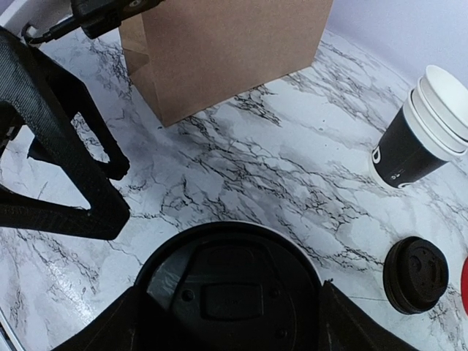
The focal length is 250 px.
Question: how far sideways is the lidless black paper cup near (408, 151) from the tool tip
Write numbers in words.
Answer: right by eighteen centimetres

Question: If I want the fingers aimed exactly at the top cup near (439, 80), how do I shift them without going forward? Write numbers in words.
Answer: right by twenty centimetres / up by nine centimetres

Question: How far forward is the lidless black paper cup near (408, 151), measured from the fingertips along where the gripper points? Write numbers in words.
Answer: fourteen centimetres

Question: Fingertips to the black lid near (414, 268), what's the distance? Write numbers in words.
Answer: twenty-two centimetres

